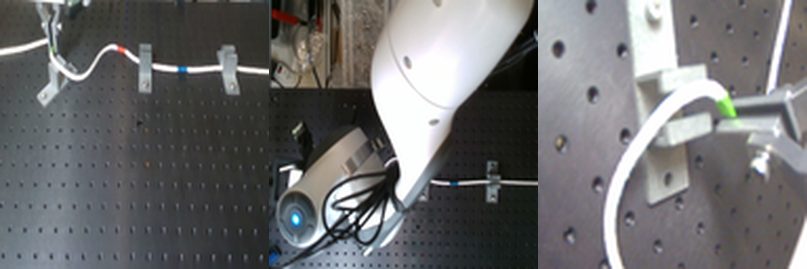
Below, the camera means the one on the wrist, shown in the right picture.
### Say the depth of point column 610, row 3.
Looks like 13.6 cm.

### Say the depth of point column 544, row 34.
Looks like 11.6 cm.

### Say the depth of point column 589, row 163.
Looks like 13.3 cm.

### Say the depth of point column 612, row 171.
Looks like 14.1 cm.

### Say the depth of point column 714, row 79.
Looks like 18.3 cm.

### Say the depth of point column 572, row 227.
Looks like 12.9 cm.

